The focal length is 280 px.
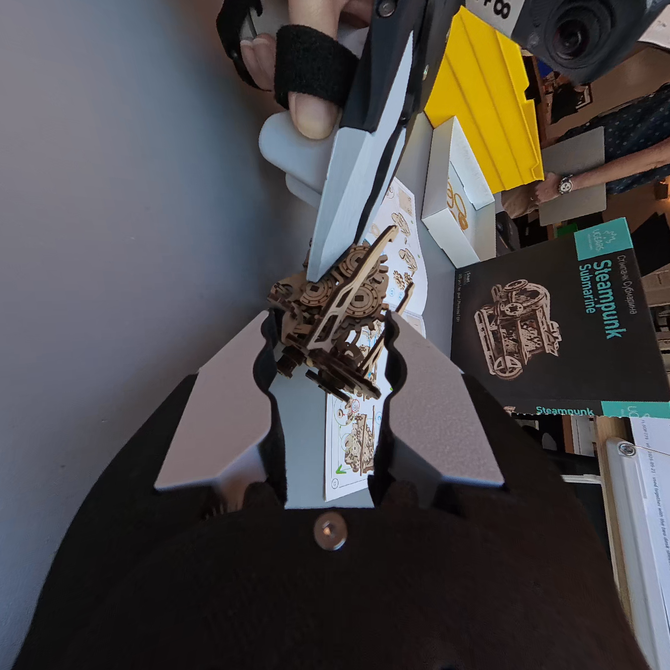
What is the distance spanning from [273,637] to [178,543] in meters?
0.02

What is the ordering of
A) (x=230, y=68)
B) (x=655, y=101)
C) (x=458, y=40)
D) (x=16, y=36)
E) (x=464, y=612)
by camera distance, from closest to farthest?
(x=464, y=612) → (x=16, y=36) → (x=230, y=68) → (x=458, y=40) → (x=655, y=101)

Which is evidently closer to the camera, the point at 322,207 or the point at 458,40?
the point at 322,207

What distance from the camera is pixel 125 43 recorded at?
0.14m

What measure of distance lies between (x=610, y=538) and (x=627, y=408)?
0.13 metres

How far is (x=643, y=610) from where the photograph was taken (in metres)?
0.22

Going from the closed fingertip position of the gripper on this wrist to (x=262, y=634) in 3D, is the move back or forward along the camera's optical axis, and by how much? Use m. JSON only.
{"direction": "back", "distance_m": 0.114}

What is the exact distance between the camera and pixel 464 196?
18.74 inches

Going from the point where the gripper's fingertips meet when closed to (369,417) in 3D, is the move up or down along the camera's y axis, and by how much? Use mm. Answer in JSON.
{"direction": "down", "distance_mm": 79}

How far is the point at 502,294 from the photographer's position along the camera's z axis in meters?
0.34

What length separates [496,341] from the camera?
316 millimetres

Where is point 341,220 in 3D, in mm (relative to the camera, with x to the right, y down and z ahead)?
(3, -51, 124)

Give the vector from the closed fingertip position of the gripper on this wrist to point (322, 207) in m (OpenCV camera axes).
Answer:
(-0.004, -0.042, -0.032)

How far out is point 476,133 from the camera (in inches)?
16.02

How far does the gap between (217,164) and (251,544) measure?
0.598 ft

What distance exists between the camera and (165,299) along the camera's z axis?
13.2 centimetres

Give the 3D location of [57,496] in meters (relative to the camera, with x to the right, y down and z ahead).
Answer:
(-0.098, 0.057, 0.099)

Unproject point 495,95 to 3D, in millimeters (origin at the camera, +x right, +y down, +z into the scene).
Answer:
(205, -306, 360)

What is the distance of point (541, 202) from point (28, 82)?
67.10 inches

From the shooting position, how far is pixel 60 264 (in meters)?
0.11

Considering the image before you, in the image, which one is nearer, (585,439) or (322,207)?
(322,207)

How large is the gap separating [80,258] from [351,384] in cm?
12.3

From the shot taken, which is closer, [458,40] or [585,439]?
[458,40]

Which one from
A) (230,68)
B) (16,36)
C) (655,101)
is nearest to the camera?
(16,36)

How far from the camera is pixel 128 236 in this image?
0.12 metres

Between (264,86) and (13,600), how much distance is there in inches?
9.35

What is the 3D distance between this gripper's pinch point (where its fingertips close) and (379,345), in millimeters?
33
